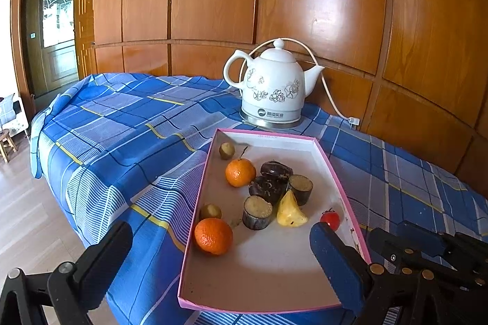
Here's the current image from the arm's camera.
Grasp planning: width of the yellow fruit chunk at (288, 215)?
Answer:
approximately 2.9 cm
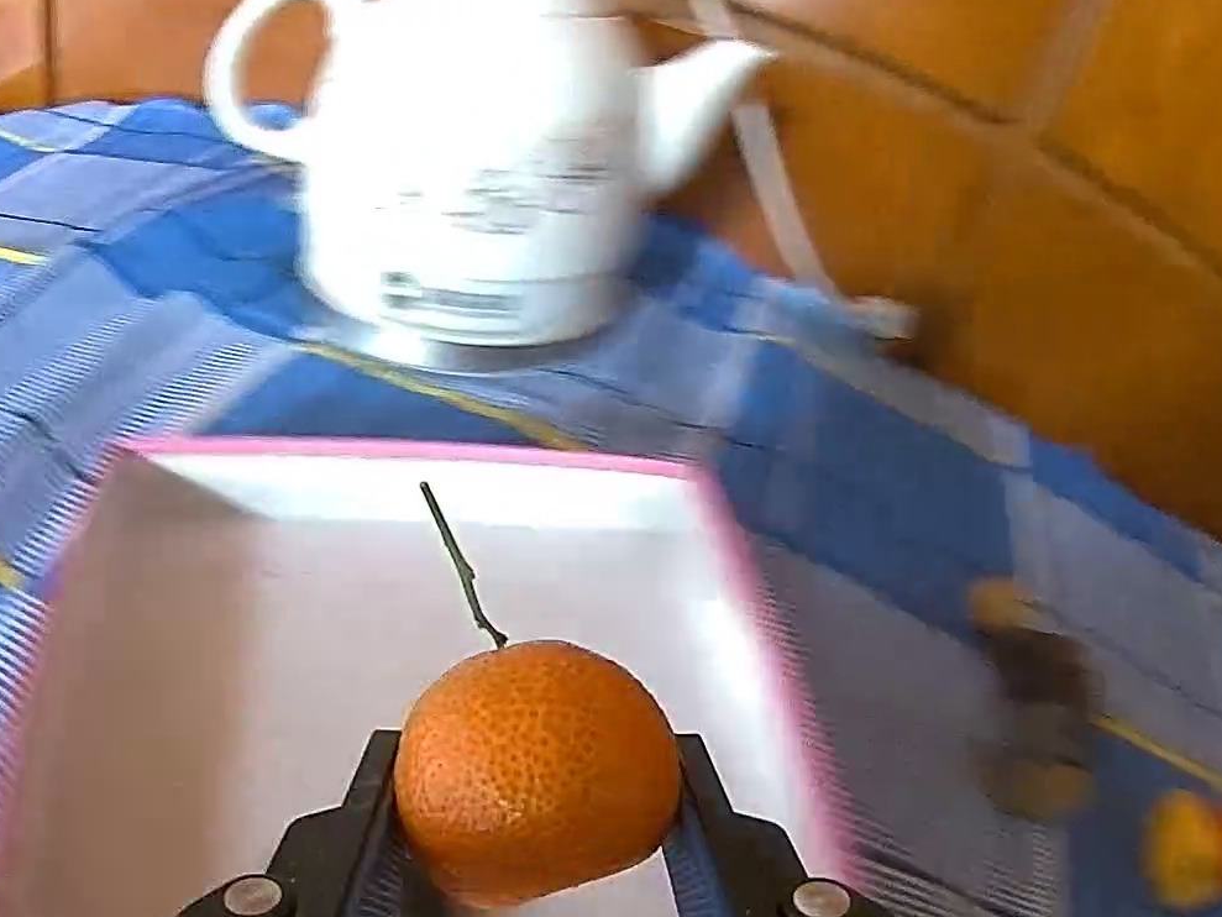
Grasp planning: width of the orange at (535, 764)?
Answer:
approximately 3.8 cm
